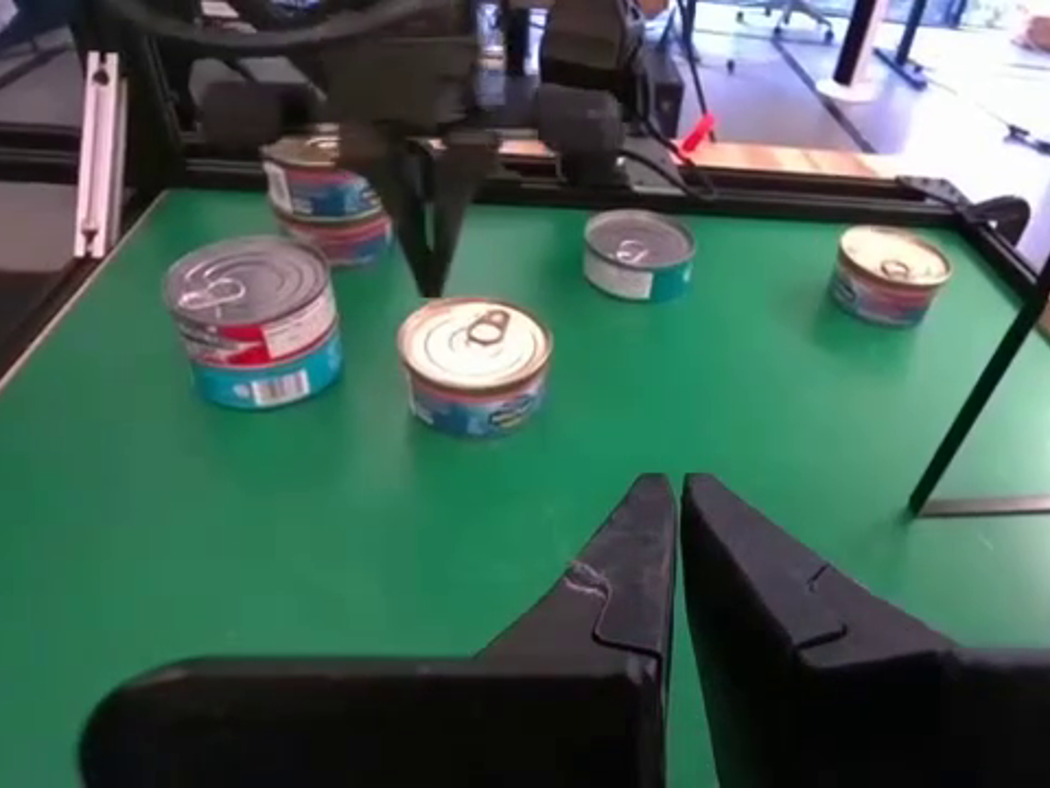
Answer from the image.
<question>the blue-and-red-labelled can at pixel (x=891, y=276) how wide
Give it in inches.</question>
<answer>2.9 inches</answer>
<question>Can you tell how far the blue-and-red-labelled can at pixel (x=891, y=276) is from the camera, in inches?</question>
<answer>20.6 inches</answer>
